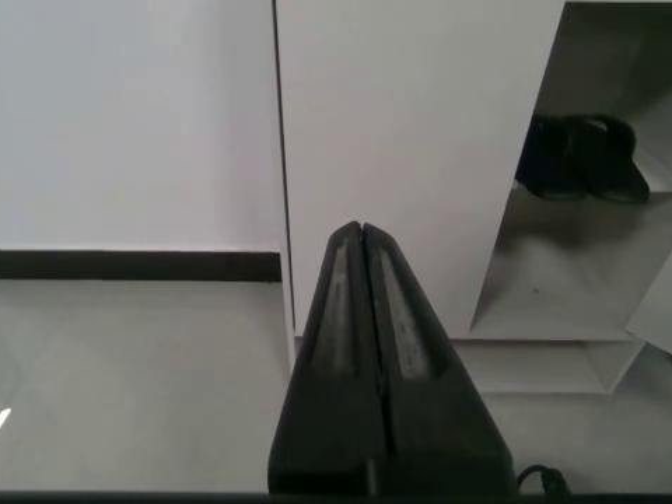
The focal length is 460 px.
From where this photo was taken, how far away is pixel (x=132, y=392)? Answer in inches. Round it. 25 in.
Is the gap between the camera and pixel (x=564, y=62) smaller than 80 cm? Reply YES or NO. YES.
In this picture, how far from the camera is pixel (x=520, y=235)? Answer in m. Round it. 0.75 m.
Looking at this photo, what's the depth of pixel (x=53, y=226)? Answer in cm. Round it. 73 cm.
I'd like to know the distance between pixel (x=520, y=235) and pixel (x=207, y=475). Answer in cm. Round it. 58 cm.
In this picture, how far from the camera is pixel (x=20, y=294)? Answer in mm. 758 mm.
